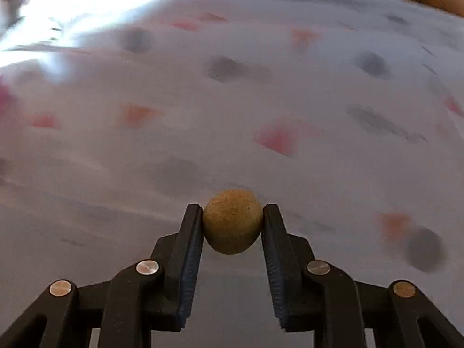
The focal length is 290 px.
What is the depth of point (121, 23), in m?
0.31
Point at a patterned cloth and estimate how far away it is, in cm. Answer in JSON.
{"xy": [332, 98], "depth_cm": 21.9}
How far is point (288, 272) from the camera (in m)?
0.07
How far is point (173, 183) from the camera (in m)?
0.17
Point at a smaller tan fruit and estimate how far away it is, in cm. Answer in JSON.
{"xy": [232, 226], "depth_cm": 10.8}
